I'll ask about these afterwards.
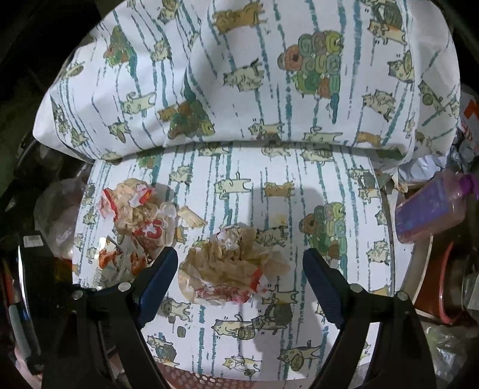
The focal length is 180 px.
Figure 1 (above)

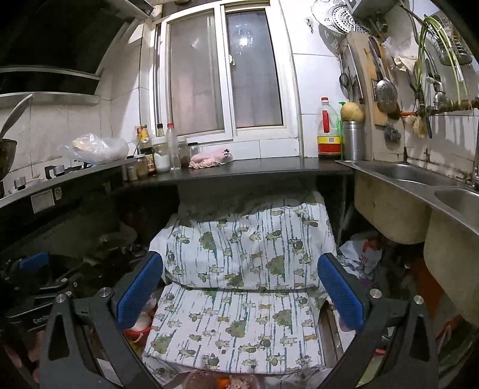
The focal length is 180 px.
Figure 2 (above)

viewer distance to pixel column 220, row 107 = 95.1 cm
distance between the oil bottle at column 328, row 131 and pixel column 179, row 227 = 74.4 cm
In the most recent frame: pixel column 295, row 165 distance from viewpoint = 61.0 cm
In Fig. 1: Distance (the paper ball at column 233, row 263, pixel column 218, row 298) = 4.1 cm
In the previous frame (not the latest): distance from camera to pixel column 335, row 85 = 14.2 cm
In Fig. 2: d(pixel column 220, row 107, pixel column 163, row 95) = 36.4 cm
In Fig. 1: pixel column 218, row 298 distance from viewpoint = 16.0 cm
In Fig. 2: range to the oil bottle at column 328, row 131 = 67.3 cm
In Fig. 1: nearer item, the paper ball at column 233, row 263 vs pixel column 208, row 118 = the paper ball at column 233, row 263
